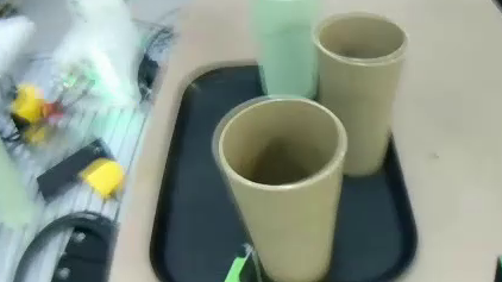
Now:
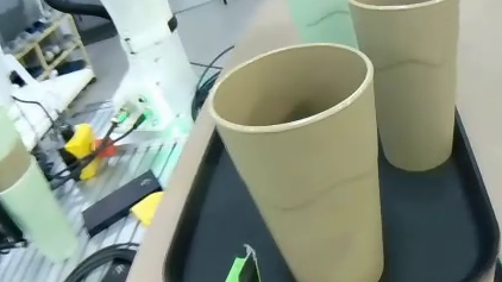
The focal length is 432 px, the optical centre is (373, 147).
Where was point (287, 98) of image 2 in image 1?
[269, 137]
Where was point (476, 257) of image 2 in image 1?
[399, 254]
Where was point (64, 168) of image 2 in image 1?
[15, 131]
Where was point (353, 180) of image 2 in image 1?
[325, 213]
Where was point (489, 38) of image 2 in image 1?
[419, 43]
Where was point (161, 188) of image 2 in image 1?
[110, 156]
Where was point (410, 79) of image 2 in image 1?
[360, 113]
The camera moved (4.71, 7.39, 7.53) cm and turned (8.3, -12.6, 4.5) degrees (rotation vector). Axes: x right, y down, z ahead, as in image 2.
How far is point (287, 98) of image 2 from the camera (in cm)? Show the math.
Same point in image 1: (269, 137)
Lens distortion: small
With the camera's turn undone = (269, 137) rotated by (-8.3, 12.6, -4.5) degrees = (368, 204)
Parallax in y = 204 - 98 = 106 px
Pixels from centre = 204 - 147 = 57 px
Depth = (focal length * move down - pixels from centre * move ahead) / parallax = (432 * 7.39 - 57 * 7.53) / 106 = (3192.48 - 429.21) / 106 = 2763.27 / 106 = 26.1 cm
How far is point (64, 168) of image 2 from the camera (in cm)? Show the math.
Same point in image 1: (15, 131)
Lens distortion: too large to triangulate
Depth: about 66.4 cm
